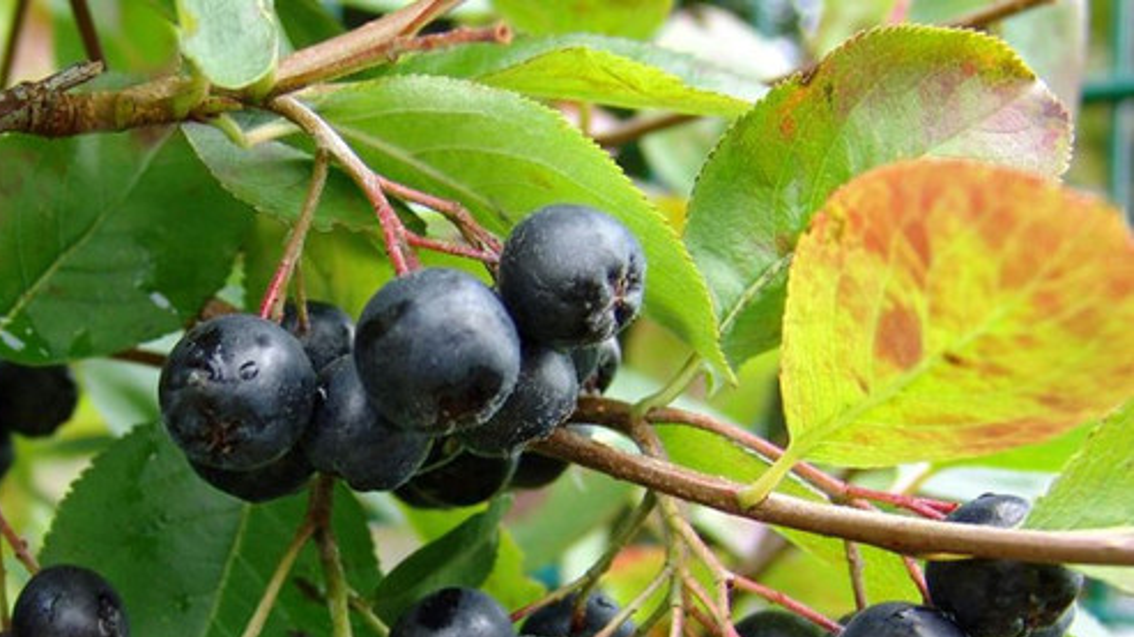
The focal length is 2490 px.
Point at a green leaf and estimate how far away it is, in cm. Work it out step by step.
Position in the image: (518, 173)
Edges: (348, 86), (730, 371)
Span in the image = √((730 − 348)² + (371 − 86)²) = 477 px
True span ≈ 3.7 cm
Depth = focal length × true span ÷ span in the image = 2490 × 3.7 ÷ 477 = 19.3 cm
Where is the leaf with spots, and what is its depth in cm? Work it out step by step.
Position in the image: (852, 141)
Edges: (695, 251), (1013, 54)
Span in the image = √((1013 − 695)² + (251 − 54)²) = 374 px
True span ≈ 3.0 cm
Depth = focal length × true span ÷ span in the image = 2490 × 3.0 ÷ 374 = 20.0 cm
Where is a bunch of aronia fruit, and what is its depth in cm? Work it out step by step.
Position in the image: (412, 371)
Edges: (178, 444), (638, 302)
Span in the image = √((638 − 178)² + (444 − 302)²) = 481 px
True span ≈ 3.5 cm
Depth = focal length × true span ÷ span in the image = 2490 × 3.5 ÷ 481 = 18.1 cm
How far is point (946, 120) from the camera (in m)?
0.20
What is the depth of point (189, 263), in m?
0.23
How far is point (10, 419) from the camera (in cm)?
25.4
